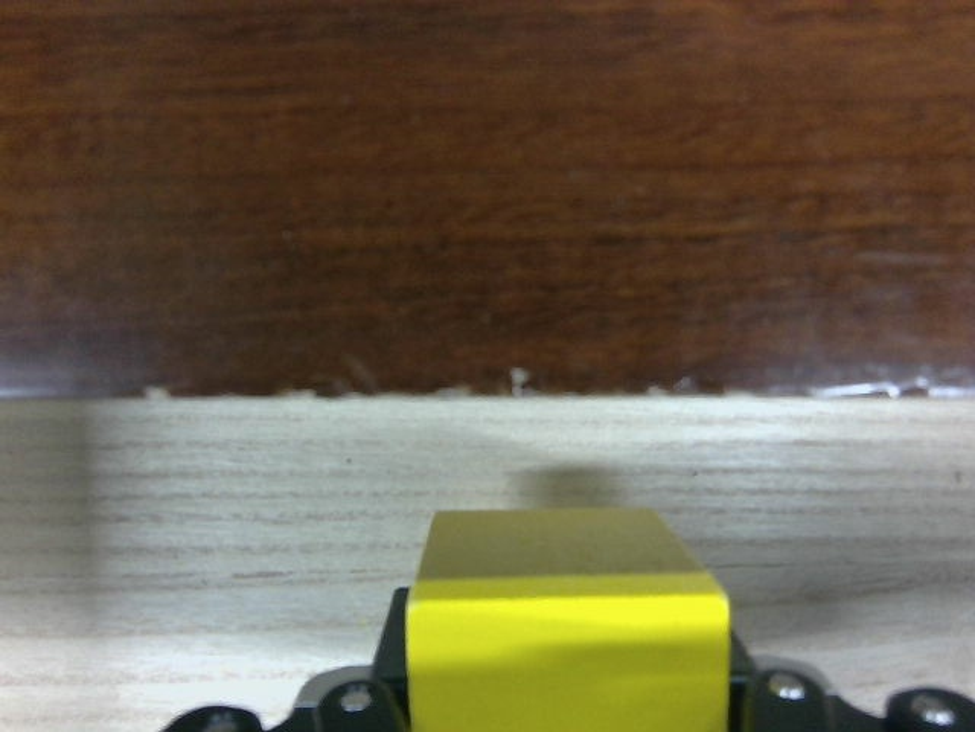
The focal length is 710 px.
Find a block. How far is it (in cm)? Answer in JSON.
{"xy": [567, 618], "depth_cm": 10.6}
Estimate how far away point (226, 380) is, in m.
0.089
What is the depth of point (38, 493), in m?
0.175
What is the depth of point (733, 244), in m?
0.092
